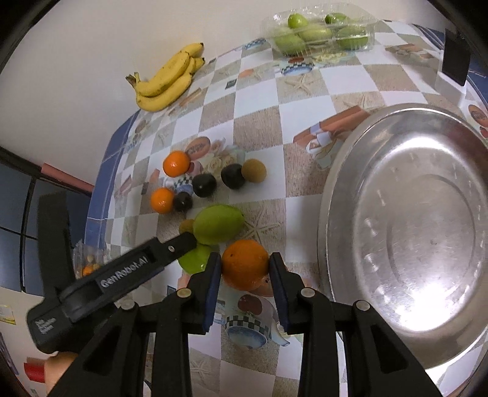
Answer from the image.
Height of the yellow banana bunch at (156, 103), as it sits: 5.2 cm
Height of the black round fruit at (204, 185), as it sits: 2.1 cm
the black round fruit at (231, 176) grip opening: 2.2 cm
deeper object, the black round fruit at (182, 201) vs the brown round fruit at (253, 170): the black round fruit
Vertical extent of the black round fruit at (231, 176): 1.9 cm
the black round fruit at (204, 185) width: 2.8 cm
